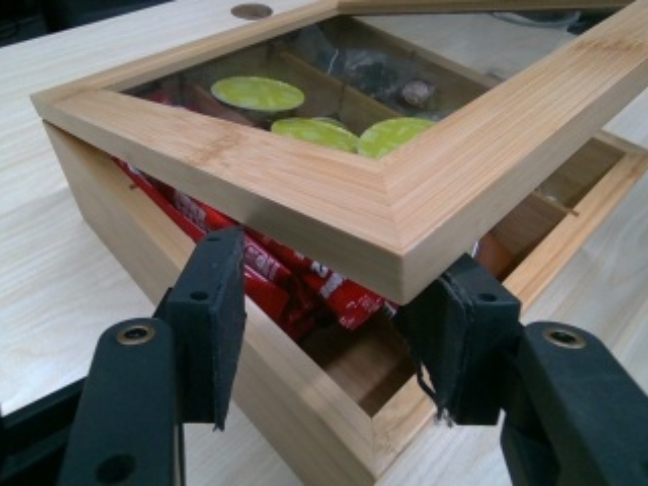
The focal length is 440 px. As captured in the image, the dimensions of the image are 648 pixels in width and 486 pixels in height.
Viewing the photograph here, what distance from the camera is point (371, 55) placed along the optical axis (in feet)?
0.889

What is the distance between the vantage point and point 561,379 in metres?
0.061

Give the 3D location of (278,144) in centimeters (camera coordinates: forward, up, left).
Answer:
(11.3, 2.5, 1.2)

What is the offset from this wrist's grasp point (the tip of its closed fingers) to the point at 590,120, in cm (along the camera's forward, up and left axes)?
(0.1, 3.8, -6.6)

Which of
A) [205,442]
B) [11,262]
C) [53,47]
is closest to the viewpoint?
[205,442]

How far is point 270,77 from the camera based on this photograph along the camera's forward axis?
26.6 cm

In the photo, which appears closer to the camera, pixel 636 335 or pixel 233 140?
pixel 233 140

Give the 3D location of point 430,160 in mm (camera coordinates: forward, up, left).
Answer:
(94, 17, -22)

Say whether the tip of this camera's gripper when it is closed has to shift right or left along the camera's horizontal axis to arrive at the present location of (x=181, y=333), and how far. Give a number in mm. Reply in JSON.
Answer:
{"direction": "left", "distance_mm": 24}

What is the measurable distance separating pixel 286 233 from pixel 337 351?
0.141m

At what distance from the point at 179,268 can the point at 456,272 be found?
0.359ft

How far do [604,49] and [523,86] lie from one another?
53 millimetres

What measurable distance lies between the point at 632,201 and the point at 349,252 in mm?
332

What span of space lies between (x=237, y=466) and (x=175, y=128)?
0.466 feet

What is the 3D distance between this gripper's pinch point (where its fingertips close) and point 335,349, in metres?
0.117

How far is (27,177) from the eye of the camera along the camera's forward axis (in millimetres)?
292

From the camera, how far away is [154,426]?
0.164ft

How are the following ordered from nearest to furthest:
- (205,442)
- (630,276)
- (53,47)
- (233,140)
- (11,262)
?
1. (233,140)
2. (205,442)
3. (11,262)
4. (630,276)
5. (53,47)

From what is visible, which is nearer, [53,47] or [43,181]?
[43,181]

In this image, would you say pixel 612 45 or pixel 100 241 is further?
pixel 100 241

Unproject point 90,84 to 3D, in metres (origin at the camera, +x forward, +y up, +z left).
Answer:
(0.218, 0.083, 0.122)

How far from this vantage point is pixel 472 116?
0.110 meters

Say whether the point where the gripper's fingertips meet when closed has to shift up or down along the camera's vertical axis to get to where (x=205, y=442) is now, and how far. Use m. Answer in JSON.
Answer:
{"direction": "down", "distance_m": 0.081}

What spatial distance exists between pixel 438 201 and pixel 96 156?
0.177 m

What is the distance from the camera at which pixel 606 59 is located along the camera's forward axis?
0.146 m

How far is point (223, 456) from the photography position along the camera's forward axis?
188mm

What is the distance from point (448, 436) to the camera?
8.09 inches
